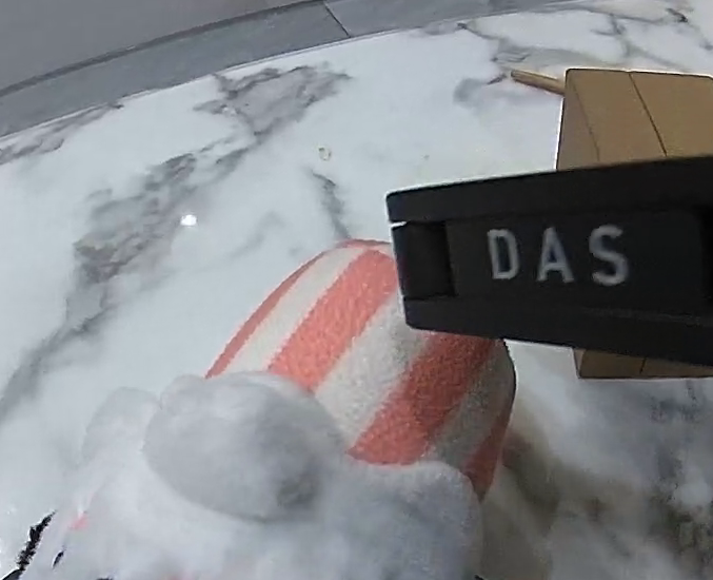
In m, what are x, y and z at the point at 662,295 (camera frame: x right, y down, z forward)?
(0.032, 0.000, 0.077)

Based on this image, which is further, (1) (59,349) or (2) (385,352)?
(1) (59,349)

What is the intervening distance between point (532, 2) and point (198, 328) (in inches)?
44.26

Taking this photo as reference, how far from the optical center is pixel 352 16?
3.856 ft

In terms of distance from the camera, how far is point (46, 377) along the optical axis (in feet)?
0.703

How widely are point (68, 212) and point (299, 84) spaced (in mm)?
104

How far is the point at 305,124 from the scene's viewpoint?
287 mm

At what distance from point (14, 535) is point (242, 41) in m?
1.064

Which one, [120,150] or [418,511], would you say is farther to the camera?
[120,150]

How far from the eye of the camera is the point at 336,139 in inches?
10.99

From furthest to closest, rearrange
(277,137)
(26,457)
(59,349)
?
(277,137) > (59,349) > (26,457)

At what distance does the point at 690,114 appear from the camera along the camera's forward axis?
183mm

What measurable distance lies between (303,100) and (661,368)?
0.554 feet

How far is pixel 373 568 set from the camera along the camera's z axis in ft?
0.293

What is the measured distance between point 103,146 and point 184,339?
0.359 feet

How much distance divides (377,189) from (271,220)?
0.120 ft

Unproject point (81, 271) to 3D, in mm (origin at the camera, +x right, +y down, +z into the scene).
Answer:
(-88, -7, 243)

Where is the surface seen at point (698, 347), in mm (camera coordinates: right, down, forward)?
(35, 5, 74)

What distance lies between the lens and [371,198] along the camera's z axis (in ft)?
0.840

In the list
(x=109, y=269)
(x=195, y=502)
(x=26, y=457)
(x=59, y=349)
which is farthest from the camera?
(x=109, y=269)

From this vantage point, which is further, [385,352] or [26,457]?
[26,457]

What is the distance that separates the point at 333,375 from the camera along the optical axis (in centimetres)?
10.1

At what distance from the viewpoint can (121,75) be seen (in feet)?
3.664
